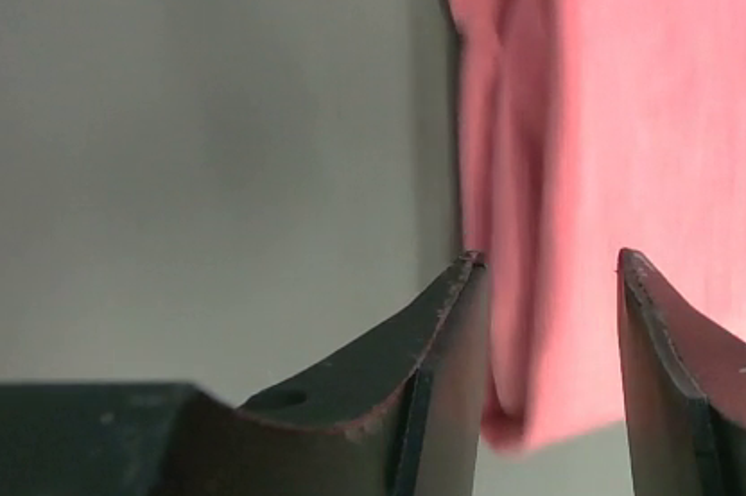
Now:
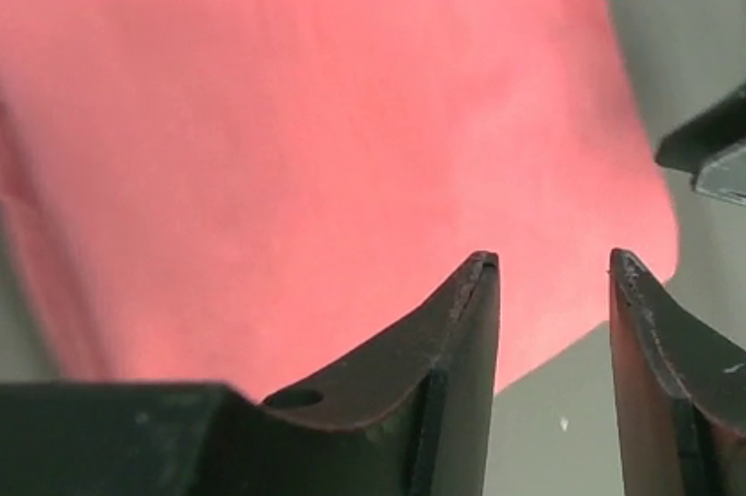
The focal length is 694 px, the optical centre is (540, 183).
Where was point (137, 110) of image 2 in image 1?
out of view
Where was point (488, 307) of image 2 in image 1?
on the gripper
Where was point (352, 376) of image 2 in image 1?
on the gripper
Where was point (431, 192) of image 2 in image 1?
out of view
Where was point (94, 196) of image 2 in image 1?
[554, 51]
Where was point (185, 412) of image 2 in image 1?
on the gripper
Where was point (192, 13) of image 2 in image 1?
out of view
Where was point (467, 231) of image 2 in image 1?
out of view
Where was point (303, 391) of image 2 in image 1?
on the gripper
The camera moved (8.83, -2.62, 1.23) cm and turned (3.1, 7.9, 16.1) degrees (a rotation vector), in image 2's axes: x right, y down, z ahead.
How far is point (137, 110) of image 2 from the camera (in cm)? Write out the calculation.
Match in image 1: out of view, so can't triangulate
Estimated depth ≈ 19.3 cm
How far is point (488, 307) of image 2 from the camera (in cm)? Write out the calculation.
Match in image 1: it moves with the camera, so can't triangulate
Estimated depth ≈ 11.8 cm
